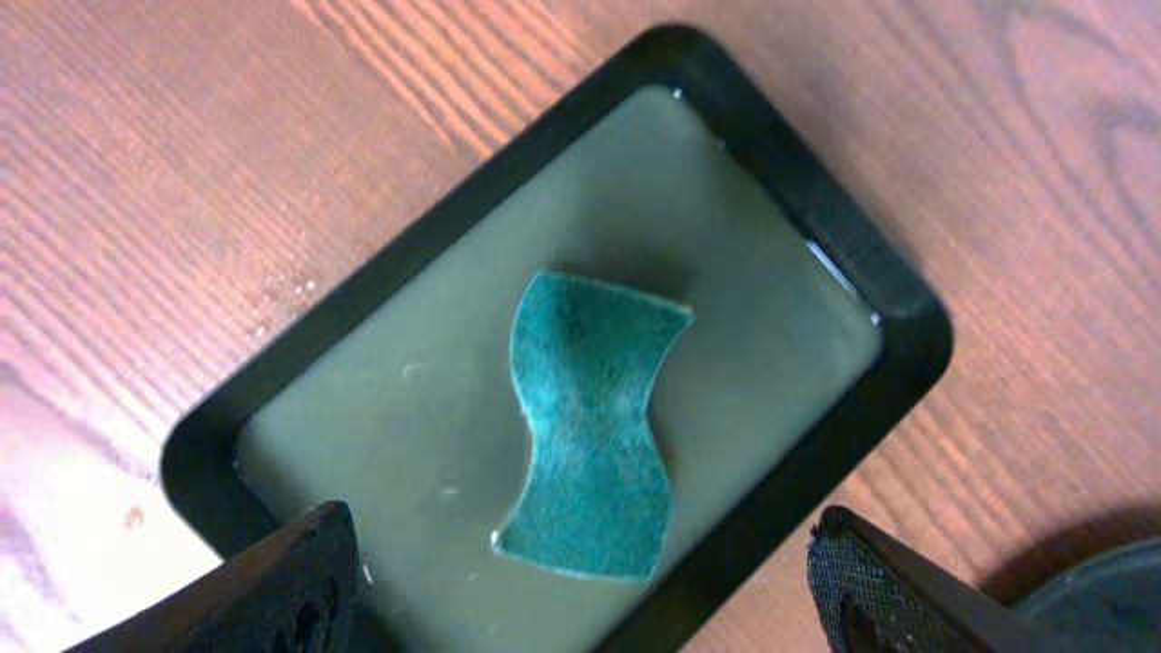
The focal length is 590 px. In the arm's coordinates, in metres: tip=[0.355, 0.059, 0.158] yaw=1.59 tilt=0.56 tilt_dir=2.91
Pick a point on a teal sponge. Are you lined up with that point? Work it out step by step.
Teal sponge: pixel (590, 427)
Spot straight below the gripper: (528, 440)
Gap right in the picture ≈ 0.024 m
Gap up in the picture ≈ 0.006 m
Picture right, in the arm's axes = (cos(yaw), sin(yaw)) = (cos(1.59), sin(1.59)) = (-0.019, 1.000)
Picture up, in the arm's axes = (-sin(yaw), cos(yaw)) = (-1.000, -0.019)
Move = gap right × picture right + gap up × picture up = 0.024 × (-0.019, 1.000) + 0.006 × (-1.000, -0.019) = (-0.006, 0.024) m
New position = tip + move = (0.355, 0.059) + (-0.006, 0.024) = (0.349, 0.083) m
Length of the move = √((-0.006)² + 0.024²) = 0.025 m
Lined up (within 0.02 m)? 0.025 ≥ 0.02, so no
